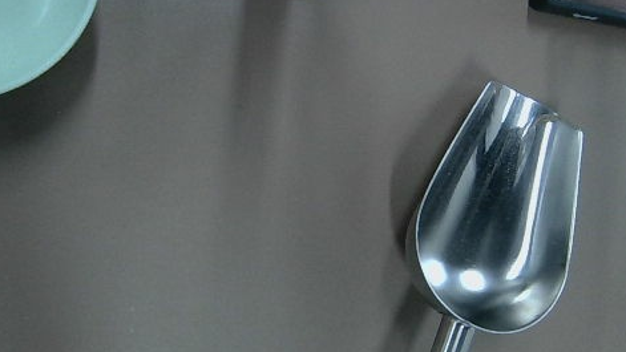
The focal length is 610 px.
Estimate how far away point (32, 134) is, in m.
0.33
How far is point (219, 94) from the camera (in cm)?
34.7
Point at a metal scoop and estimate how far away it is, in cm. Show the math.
Location: (497, 222)
Edge pixels: (415, 283), (554, 304)
Apparent span = sqrt((554 - 415)^2 + (304 - 283)^2) = 141 px
Actual span: about 8.1 cm
Distance = focal length * actual span / apparent span = 610 * 8.1 / 141 = 35.0 cm
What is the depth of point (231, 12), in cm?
34.8
